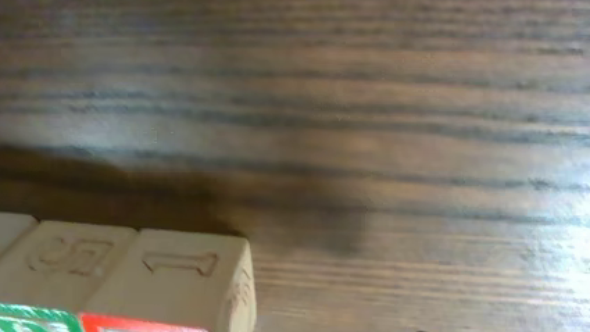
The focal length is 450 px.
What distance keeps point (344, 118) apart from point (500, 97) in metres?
0.03

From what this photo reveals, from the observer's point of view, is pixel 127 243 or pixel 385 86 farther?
pixel 127 243

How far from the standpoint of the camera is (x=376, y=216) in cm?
10.6

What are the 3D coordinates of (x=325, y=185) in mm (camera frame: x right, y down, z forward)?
(7, 5, 104)

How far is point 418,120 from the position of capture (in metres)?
0.09

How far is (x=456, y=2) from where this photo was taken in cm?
8.2

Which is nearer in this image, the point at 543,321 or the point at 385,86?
the point at 385,86

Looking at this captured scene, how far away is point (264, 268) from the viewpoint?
0.12 metres

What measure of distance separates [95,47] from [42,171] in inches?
1.58

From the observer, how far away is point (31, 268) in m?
0.10

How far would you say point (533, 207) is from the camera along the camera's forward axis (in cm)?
9.8

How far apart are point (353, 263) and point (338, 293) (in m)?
0.01

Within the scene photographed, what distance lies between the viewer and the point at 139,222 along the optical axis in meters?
0.12

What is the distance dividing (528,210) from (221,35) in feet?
0.25

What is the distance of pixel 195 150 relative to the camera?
0.11 meters

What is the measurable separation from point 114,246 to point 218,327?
3.7 cm

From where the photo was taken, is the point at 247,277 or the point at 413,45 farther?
the point at 247,277

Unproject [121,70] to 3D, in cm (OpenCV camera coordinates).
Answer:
(-3.8, -2.1, 10.0)

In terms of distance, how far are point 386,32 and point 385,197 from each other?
37 millimetres

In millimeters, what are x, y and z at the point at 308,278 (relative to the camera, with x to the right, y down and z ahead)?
(4, 30, 119)

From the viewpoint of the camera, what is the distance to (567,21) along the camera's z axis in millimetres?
80
